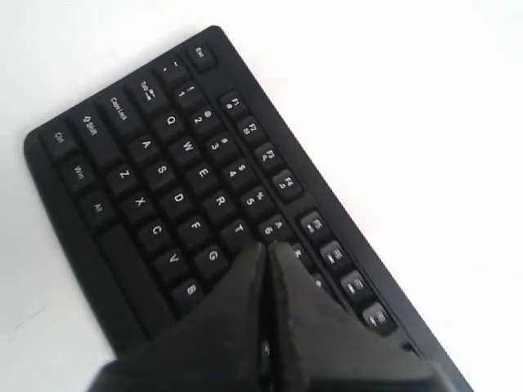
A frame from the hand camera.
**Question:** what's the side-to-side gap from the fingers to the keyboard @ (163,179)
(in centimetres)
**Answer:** left by 5.4 cm

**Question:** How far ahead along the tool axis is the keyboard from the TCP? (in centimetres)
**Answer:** 10.8 cm

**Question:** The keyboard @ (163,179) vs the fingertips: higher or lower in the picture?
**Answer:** higher

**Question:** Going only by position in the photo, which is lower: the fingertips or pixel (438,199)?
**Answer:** the fingertips

